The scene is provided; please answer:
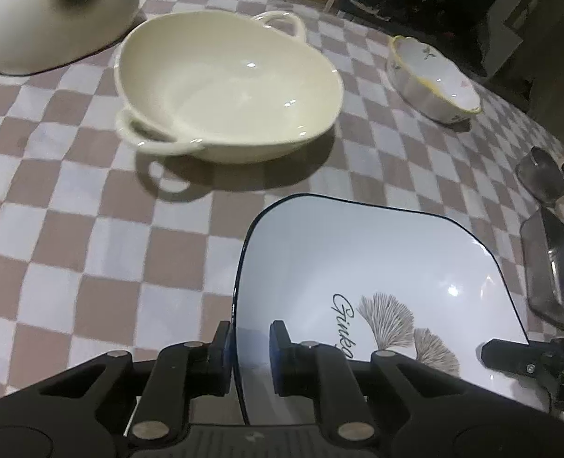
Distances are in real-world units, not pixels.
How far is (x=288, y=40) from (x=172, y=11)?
0.17m

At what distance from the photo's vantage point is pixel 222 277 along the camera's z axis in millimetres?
223

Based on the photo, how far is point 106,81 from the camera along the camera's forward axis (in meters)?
0.27

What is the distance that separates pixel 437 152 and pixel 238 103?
23.6 cm

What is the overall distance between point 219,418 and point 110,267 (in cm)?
11.5

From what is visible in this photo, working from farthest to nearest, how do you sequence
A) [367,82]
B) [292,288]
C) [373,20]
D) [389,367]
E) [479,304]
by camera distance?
[373,20]
[367,82]
[479,304]
[292,288]
[389,367]

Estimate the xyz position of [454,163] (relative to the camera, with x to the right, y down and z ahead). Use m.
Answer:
(0.210, -0.081, 0.383)

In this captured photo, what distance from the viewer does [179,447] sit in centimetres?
5.2

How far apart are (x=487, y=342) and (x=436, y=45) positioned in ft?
5.79

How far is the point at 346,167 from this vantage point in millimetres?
311

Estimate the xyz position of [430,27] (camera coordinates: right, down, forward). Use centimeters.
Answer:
(78.8, -104.7, 146.9)

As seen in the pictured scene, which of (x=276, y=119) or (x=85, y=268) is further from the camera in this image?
(x=276, y=119)

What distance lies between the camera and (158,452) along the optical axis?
50mm

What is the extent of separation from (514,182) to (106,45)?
55.3 cm

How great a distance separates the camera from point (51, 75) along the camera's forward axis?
0.833ft

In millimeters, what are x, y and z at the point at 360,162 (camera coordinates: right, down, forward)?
(75, -63, 321)

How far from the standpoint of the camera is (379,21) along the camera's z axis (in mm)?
1368

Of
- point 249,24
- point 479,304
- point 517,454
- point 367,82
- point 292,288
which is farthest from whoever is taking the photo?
point 367,82

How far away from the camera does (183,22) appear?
267 millimetres

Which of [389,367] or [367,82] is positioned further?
[367,82]

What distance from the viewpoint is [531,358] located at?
162mm

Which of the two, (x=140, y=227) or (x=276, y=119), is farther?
(x=276, y=119)

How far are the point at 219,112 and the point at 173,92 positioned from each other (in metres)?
0.05
